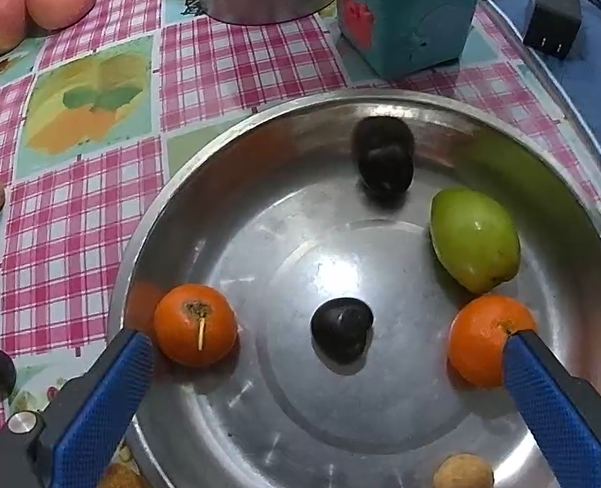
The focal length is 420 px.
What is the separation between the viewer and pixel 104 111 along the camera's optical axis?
26.4cm

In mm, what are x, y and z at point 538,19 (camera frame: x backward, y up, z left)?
(-236, 159, -170)

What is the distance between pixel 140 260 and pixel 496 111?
223 millimetres

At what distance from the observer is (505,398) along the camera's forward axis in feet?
0.554

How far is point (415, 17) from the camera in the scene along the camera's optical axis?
205 mm

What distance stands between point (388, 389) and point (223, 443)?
0.078 meters

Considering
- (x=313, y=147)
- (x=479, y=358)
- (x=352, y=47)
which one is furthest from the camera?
(x=352, y=47)

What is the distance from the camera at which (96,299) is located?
0.686 feet

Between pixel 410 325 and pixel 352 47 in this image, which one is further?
pixel 352 47

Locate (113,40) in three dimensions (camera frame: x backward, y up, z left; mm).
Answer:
(-302, 168, 161)

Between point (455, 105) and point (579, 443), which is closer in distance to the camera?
point (579, 443)

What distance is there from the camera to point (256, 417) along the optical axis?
7.04 inches

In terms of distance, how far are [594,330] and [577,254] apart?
0.126 feet

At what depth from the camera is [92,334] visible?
20.1 cm

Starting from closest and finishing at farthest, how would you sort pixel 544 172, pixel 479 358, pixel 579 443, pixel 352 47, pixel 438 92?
pixel 579 443 < pixel 479 358 < pixel 544 172 < pixel 438 92 < pixel 352 47

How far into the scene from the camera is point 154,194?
233mm

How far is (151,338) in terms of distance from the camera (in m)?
0.178

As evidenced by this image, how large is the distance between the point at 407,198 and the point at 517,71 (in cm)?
14.0

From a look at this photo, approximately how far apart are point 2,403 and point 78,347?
68 millimetres

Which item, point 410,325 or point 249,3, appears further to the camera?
point 249,3

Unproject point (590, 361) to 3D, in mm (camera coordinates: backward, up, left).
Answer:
(-156, -57, -132)

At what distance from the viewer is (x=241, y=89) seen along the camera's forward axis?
0.259 m

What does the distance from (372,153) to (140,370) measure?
0.150 metres
